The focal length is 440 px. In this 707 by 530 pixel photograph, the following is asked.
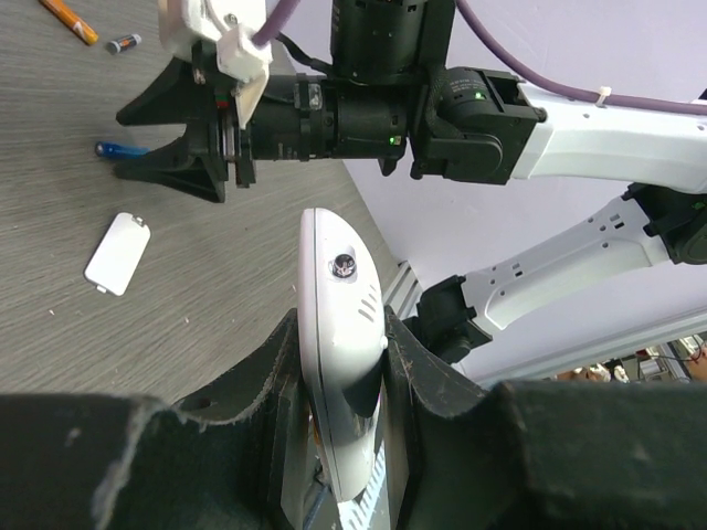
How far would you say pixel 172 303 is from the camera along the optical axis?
320 mm

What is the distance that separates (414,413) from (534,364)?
85.1cm

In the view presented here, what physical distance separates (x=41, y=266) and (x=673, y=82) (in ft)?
2.68

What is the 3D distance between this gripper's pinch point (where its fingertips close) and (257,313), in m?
0.27

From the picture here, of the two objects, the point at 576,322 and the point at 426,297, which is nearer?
the point at 426,297

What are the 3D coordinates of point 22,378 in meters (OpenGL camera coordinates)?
(-0.169, -0.056, -0.218)

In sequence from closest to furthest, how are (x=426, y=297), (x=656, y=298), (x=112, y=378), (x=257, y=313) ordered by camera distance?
(x=112, y=378)
(x=257, y=313)
(x=426, y=297)
(x=656, y=298)

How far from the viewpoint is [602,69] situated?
2.172ft

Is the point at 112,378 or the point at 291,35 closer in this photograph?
the point at 112,378

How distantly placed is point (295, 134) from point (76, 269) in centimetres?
16.1

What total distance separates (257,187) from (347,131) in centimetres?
22.8

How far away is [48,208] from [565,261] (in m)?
0.44

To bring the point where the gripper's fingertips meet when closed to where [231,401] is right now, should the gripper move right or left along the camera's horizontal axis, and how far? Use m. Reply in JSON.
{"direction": "left", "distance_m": 0.018}

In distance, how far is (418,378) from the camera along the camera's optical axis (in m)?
0.09

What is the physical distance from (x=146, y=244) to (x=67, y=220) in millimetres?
56

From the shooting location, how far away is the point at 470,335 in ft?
1.62

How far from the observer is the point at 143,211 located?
0.33 m

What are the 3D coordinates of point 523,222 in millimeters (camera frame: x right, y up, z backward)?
(301, 80, -773)

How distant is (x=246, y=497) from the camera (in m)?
0.06

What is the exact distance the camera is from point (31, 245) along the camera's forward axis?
24.8cm

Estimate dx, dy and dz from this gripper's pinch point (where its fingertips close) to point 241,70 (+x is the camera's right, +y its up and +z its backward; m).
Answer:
(-0.050, 0.111, -0.054)

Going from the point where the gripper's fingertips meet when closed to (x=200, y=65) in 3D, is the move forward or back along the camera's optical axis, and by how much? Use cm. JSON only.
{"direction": "forward", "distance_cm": 5.3}

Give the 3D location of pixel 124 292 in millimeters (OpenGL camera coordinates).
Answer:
(-154, -17, -288)

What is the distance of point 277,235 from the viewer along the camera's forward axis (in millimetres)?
485

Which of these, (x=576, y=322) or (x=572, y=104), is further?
(x=576, y=322)

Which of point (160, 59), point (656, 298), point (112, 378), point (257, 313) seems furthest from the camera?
point (656, 298)

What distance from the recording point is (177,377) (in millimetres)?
297
